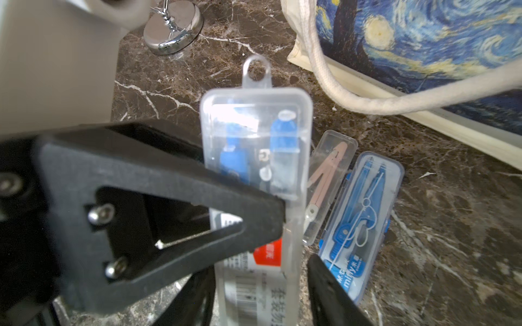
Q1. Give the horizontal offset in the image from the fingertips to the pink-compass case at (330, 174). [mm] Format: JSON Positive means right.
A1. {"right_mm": 88}

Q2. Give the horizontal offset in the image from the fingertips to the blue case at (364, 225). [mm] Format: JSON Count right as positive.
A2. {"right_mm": 113}

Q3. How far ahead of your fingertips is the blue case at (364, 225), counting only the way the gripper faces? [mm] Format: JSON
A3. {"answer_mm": 87}

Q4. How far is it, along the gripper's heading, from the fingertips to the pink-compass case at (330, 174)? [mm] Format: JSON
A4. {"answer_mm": 138}

